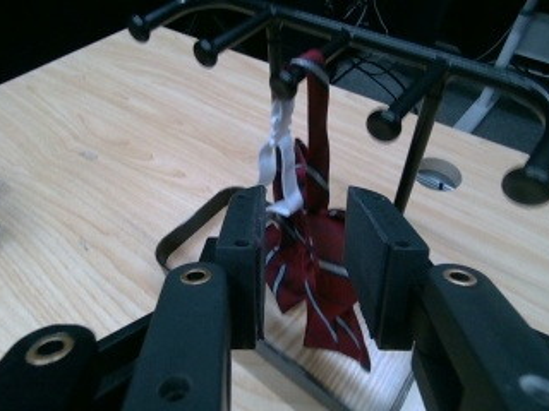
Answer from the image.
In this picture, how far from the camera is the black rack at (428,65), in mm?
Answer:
The camera is 154mm from the black rack at (428,65).
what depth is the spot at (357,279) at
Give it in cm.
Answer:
That's 9.5cm.
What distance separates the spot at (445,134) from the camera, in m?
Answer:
It's roughly 0.418m from the lens.
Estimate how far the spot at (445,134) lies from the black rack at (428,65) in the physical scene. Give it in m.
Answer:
0.294m or so.
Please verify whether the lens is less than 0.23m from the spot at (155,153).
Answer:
No
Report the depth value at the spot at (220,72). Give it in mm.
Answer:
About 519mm from the camera.
